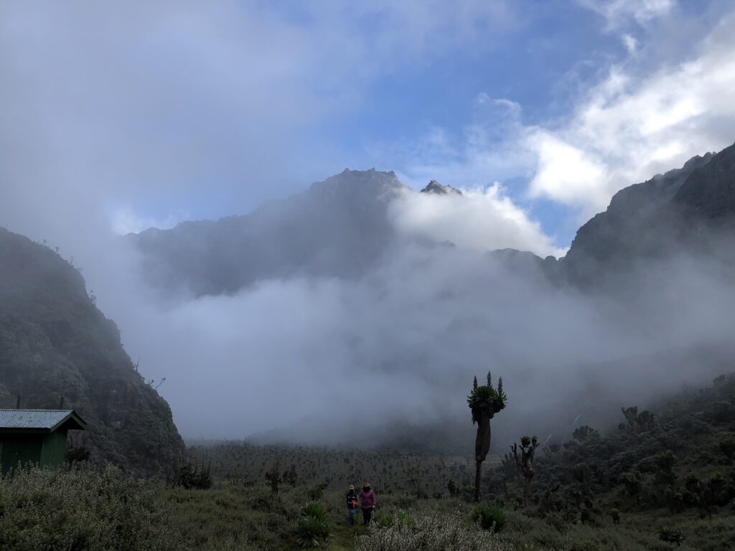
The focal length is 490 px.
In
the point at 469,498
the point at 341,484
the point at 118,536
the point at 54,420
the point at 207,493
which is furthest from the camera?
the point at 341,484

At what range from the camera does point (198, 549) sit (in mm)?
12109

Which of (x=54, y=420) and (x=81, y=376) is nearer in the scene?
(x=54, y=420)

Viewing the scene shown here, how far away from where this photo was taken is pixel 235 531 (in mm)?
14859

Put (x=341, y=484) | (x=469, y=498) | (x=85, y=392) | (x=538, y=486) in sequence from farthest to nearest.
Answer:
(x=85, y=392) > (x=341, y=484) > (x=538, y=486) > (x=469, y=498)

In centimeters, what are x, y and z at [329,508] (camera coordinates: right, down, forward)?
(-166, 1024, 2145)

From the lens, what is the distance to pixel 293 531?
52.5 ft

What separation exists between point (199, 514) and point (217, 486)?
630 inches

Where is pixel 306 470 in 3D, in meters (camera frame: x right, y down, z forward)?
(-8.71, 27.65, 69.25)

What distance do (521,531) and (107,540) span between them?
49.9 feet

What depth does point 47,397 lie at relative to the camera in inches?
2675

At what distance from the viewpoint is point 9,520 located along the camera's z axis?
824 centimetres

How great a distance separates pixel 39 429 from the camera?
16.9 m

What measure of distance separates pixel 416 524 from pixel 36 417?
50.8 feet

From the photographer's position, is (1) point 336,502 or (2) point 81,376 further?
(2) point 81,376

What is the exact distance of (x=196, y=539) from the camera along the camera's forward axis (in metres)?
13.3

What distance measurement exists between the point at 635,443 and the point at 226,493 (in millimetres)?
41778

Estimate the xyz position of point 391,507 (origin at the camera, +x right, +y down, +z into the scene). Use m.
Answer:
(1.06, 10.22, 21.48)

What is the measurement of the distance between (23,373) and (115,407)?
13.7m

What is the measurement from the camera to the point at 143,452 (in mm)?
73500

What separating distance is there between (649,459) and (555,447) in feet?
79.8

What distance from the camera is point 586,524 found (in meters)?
23.0

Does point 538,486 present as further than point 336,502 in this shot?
Yes
